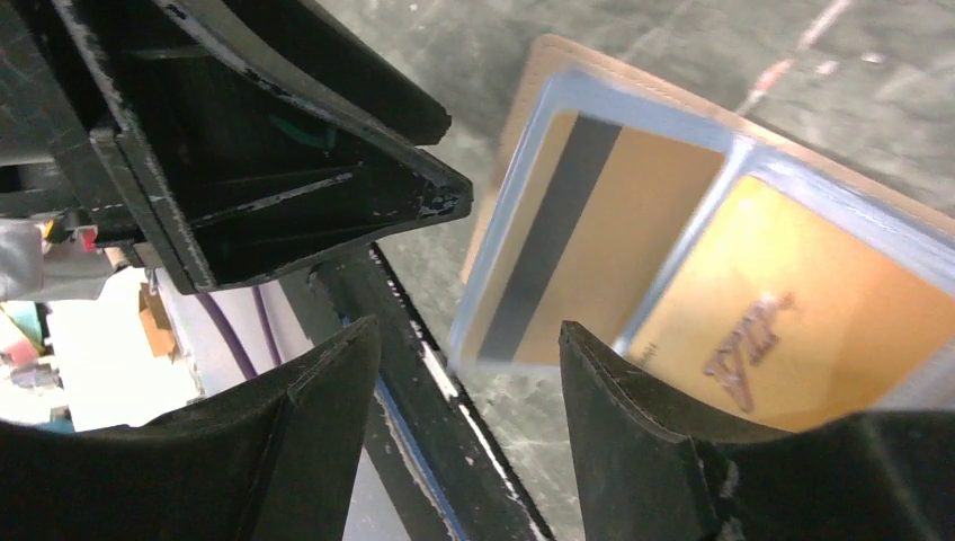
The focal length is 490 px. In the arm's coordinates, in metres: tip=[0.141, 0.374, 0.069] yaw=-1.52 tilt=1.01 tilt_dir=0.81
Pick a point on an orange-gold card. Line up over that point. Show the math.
Orange-gold card: at (794, 324)
Where the gripper would land: (579, 297)
Error right in the picture ≈ 0.077 m
Error up in the picture ≈ 0.012 m (as if seen from straight overhead; perspective puts the point's pixel below the landing spot)
Picture right, in the arm's axes = (cos(yaw), sin(yaw)) = (cos(-1.52), sin(-1.52)) = (0.051, -0.999)
Picture up, in the arm's axes = (-sin(yaw), cos(yaw)) = (0.999, 0.051)
Move = error right · picture right + error up · picture up = 0.077 · (0.051, -0.999) + 0.012 · (0.999, 0.051) = (0.016, -0.076) m
Target = tip + move = (0.141, 0.374) + (0.016, -0.076) = (0.157, 0.298) m
Distance to move = √(0.016² + (-0.076)²) = 0.078 m
Already lined up (within 0.02 m)? 0.078 ≥ 0.02, so no
